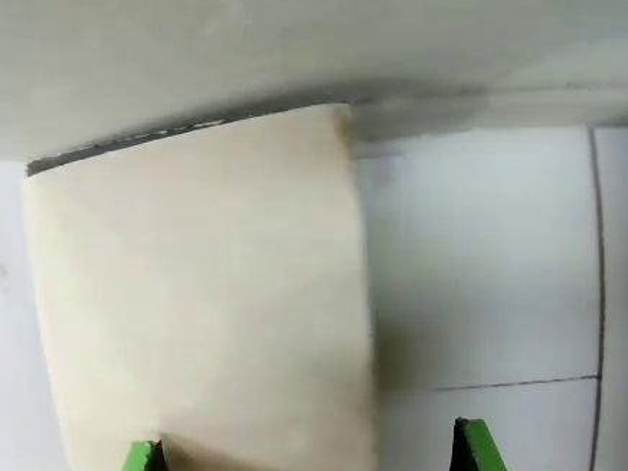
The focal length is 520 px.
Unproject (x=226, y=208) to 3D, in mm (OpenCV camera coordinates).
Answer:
(-24, -8, 145)

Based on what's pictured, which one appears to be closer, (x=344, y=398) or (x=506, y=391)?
(x=344, y=398)

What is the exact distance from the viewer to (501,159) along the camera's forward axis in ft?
0.751

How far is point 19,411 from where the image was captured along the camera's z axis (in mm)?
286

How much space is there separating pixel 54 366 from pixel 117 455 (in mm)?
38

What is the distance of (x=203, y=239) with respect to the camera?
0.478ft

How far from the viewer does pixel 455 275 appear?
236 millimetres

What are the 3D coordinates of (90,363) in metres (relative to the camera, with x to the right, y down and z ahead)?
(-0.072, 0.040, 0.154)

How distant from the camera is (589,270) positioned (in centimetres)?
22.5

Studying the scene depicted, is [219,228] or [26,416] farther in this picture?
[26,416]

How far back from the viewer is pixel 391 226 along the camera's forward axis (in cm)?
24.0

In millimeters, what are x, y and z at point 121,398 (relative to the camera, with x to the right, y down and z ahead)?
(-61, 51, 152)

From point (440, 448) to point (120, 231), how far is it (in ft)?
0.620

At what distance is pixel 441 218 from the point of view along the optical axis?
0.772 feet

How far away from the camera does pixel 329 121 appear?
140 mm

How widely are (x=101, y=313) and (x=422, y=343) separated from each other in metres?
0.151

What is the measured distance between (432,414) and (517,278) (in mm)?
78

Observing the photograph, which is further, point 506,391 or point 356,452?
point 506,391

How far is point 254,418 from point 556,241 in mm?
163

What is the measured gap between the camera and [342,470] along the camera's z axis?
14.3cm

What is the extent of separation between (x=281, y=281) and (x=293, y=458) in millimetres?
53
